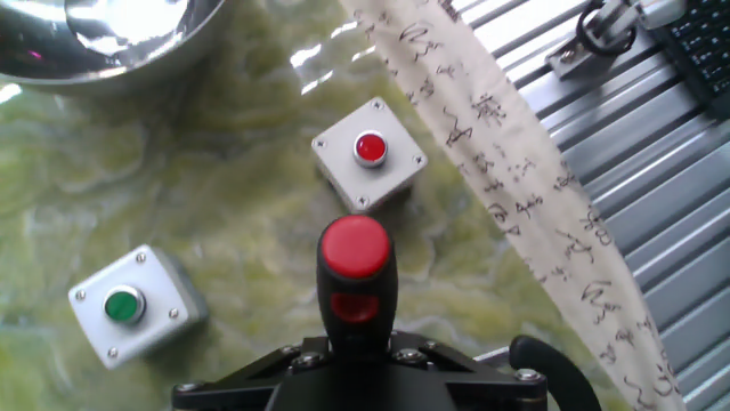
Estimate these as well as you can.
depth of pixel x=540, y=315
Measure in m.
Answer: 0.495 meters
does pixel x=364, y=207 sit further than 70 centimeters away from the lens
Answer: no
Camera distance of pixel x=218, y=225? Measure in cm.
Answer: 49.4 centimeters
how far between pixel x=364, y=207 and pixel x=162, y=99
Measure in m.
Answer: 0.244 meters
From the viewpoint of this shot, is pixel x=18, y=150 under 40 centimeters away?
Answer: no
